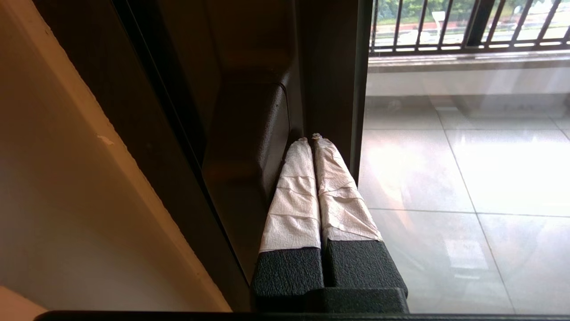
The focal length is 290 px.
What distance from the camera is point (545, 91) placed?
184.8cm

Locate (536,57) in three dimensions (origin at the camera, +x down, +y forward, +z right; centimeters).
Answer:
(-67.8, 178.0, 157.2)

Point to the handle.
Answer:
(249, 146)

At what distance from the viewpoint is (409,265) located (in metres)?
1.16

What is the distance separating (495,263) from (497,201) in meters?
0.34

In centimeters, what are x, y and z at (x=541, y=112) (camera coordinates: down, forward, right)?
(-33.1, 175.4, 157.9)

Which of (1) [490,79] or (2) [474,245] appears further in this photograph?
(1) [490,79]

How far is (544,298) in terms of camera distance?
106.5 centimetres

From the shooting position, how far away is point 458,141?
1652 mm

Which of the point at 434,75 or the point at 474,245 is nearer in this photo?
the point at 474,245

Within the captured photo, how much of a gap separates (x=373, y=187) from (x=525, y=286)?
2.276 ft

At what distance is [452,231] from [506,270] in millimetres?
228

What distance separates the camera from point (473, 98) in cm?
188.8

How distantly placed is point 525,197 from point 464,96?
82.0cm

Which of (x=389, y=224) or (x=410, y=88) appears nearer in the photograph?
(x=389, y=224)

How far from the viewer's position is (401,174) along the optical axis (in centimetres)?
151.6

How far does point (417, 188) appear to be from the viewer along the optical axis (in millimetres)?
1449

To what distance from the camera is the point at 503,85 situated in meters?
1.87
